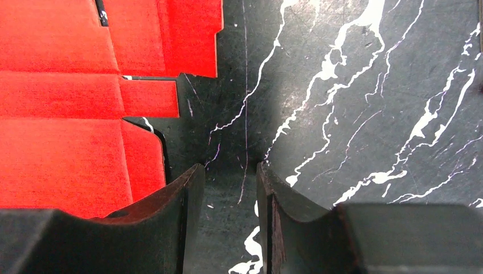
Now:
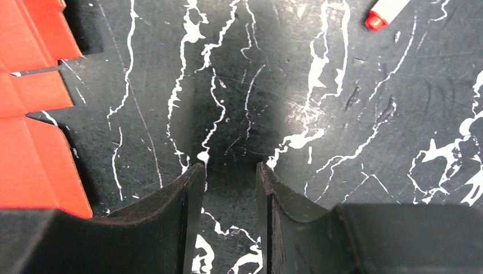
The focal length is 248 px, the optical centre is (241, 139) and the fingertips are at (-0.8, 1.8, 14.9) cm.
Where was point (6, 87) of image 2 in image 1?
[112, 88]
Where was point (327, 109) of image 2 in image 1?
[418, 155]
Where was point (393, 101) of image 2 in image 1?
[475, 157]
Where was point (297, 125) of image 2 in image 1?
[386, 164]
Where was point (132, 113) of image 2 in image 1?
[237, 133]
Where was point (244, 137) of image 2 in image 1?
[335, 168]
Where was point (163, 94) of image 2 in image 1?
[275, 120]
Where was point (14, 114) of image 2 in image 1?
[111, 115]
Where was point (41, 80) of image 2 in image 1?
[153, 88]
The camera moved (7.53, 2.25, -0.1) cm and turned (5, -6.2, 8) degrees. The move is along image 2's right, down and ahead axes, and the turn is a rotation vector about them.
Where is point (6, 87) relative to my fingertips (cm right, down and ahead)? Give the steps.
Same point in image 1: (112, 88)
Lens distortion: small
With the camera's turn undone = (112, 88) rotated by (-5, 6.2, -8) degrees = (142, 128)
Disparity in x = 142 - 6 = 136 px
Pixels from centre = 142 - 241 = -99 px
Depth = (focal length × move right - pixels from centre × move ahead) / disparity = (248 × 7.53 - (-99) × (-0.1)) / 136 = (1867.44 - 9.9) / 136 = 1857.54 / 136 = 13.7 cm
Right of the camera ≈ -13.2 cm
Down from the camera ≈ -2.9 cm
From the fingertips = (right, down, depth) - fingertips = (-13.2, -2.9, 13.7) - (-0.8, 1.8, 14.9) = (-12.4, -4.7, -1.2) cm
Between the fingers? no
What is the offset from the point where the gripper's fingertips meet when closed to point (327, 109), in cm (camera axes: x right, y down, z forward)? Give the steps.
Same point in image 1: (418, 155)
Lens distortion: small
With the camera's turn undone = (418, 155) rotated by (-5, 6.2, -8) degrees = (465, 150)
Disparity in x = 465 - 327 = 138 px
Pixels from centre = 465 - 241 = 224 px
Depth = (focal length × move right - pixels from centre × move ahead) / disparity = (248 × 7.53 - 224 × (-0.1)) / 138 = (1867.44 - (-22.4)) / 138 = 1889.84 / 138 = 13.7 cm
Right of the camera = (x - centre x) × depth / focal length = (327 - 241) × 13.7 / 248 = 4.8 cm
Down from the camera = (y - centre y) × depth / focal length = (109 - 139) × 13.7 / 248 = -1.7 cm
From the fingertips = (right, down, depth) - fingertips = (4.8, -1.7, 13.7) - (-0.8, 1.8, 14.9) = (5.6, -3.5, -1.2) cm
Between the fingers? no
